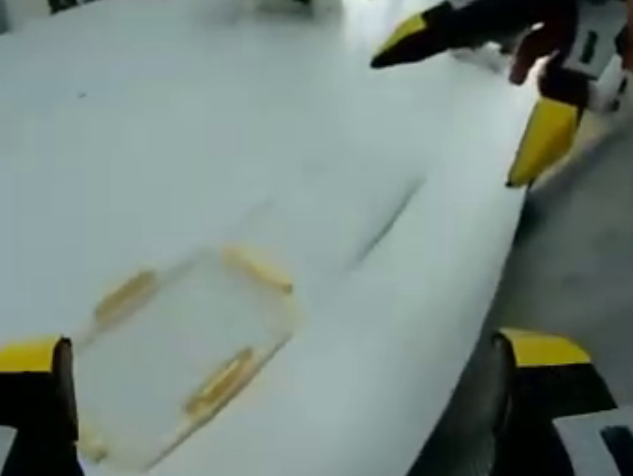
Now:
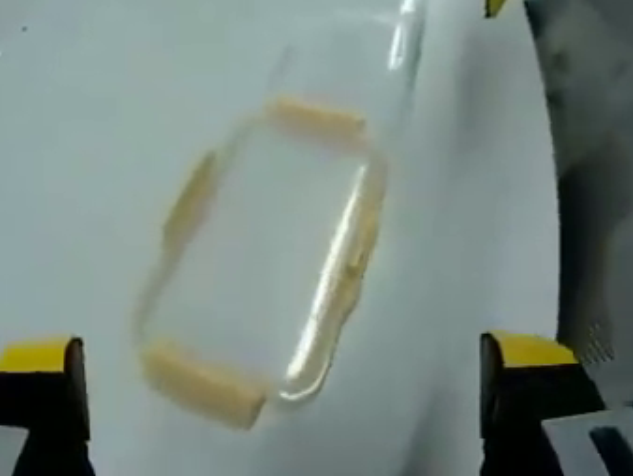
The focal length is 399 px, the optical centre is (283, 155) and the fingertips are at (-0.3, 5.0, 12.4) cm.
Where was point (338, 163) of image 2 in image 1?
[252, 316]
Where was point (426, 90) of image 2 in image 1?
[368, 273]
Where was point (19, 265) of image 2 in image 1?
[0, 284]
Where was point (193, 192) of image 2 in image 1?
[127, 294]
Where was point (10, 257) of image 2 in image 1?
out of view
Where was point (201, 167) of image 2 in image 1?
[137, 278]
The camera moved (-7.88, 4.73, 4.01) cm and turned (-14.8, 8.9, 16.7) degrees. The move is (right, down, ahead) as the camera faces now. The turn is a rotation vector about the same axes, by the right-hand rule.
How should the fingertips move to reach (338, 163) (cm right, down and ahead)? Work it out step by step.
Match in image 1: (252, 316)
Lens distortion: small
Corrected for the turn = (252, 316) rotated by (14.8, -8.9, -16.7) degrees = (224, 219)
Disparity in x = 224 - 338 = -114 px
Pixels from centre = 224 - 283 = -59 px
Depth = (focal length * move right - pixels from centre * move ahead) / disparity = (399 * (-7.88) - (-59) * 4.01) / (-114) = (-3144.12 - (-236.59)) / (-114) = -2907.53 / (-114) = 25.5 cm
Right of the camera = (x - centre x) * depth / focal length = (338 - 283) * 25.5 / 399 = 3.5 cm
Down from the camera = (y - centre y) * depth / focal length = (163 - 155) * 25.5 / 399 = 0.5 cm
From the fingertips = (right, down, depth) - fingertips = (3.5, 0.5, 25.5) - (-0.3, 5.0, 12.4) = (3.8, -4.5, 13.1) cm
Is that point where the fingertips would close? no
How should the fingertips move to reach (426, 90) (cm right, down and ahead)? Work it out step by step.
Match in image 1: (368, 273)
Lens distortion: small
Corrected for the turn = (368, 273) rotated by (14.8, -8.9, -16.7) degrees = (317, 148)
Disparity in x = 317 - 426 = -109 px
Pixels from centre = 317 - 283 = 34 px
Depth = (focal length * move right - pixels from centre * move ahead) / disparity = (399 * (-7.88) - 34 * 4.01) / (-109) = (-3144.12 - 136.34) / (-109) = -3280.46 / (-109) = 30.1 cm
Right of the camera: about 11.3 cm
Down from the camera: about -5.1 cm
From the fingertips = (right, down, depth) - fingertips = (11.3, -5.1, 30.1) - (-0.3, 5.0, 12.4) = (11.6, -10.1, 17.7) cm
Is that point where the fingertips would close? no
